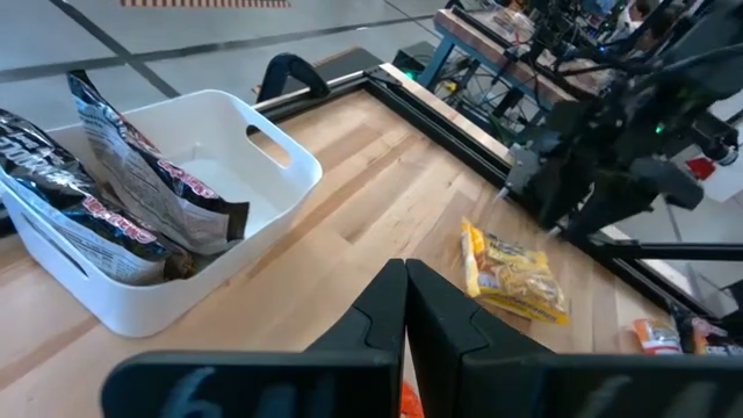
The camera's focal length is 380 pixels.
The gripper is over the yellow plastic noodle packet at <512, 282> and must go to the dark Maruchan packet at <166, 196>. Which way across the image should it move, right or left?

left

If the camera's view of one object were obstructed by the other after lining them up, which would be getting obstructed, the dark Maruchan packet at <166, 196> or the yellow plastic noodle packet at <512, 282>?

the yellow plastic noodle packet

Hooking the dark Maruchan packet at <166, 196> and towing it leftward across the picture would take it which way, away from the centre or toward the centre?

away from the centre

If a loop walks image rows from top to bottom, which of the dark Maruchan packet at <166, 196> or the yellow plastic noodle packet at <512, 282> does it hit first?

the dark Maruchan packet

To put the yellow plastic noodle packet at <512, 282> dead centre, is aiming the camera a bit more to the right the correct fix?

yes

